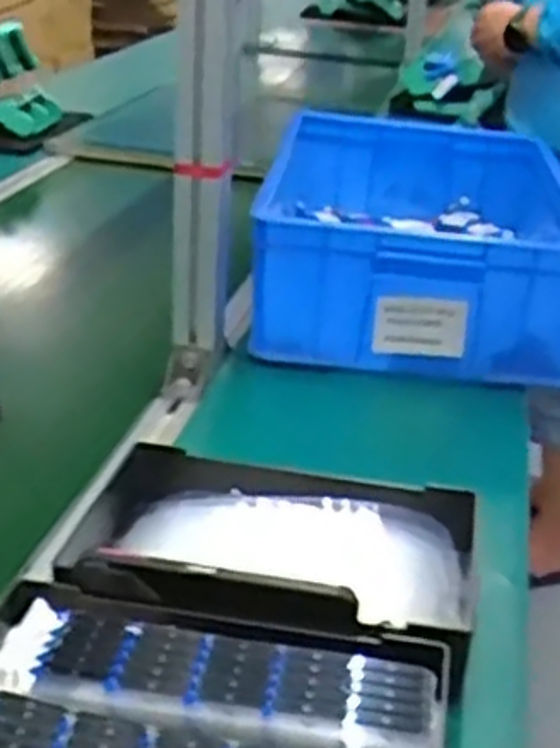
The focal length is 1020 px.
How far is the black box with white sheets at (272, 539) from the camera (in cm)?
67.3
